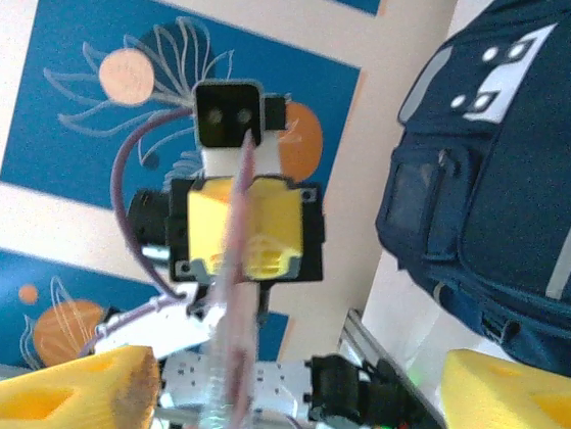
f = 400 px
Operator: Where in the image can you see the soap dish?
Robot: Not in view.
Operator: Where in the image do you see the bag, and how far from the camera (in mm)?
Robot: <511, 180>, 317 mm
